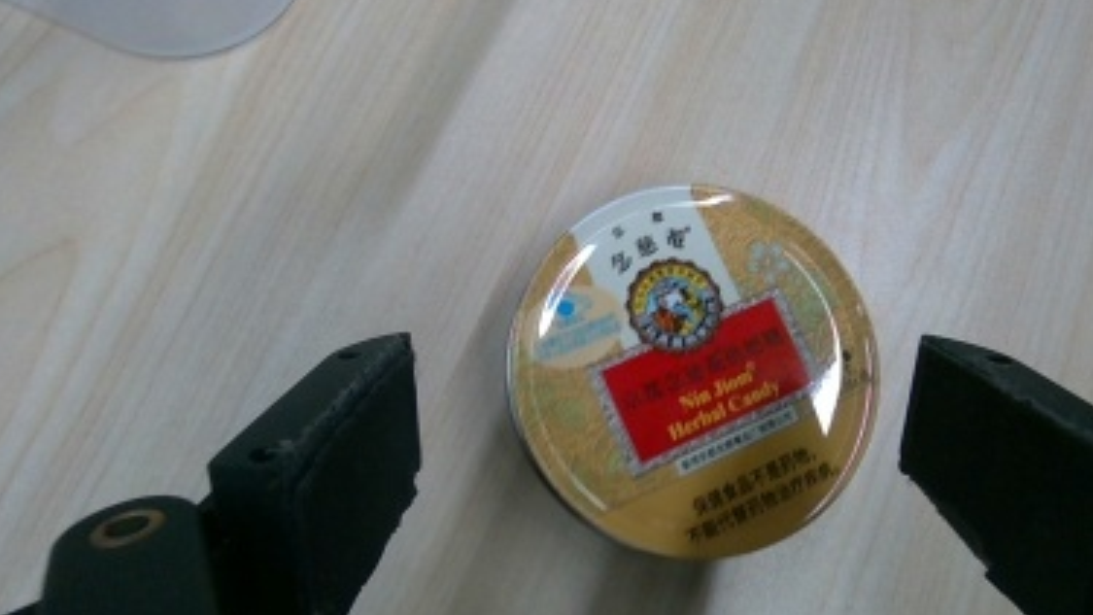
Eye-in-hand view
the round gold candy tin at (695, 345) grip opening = 69 mm.
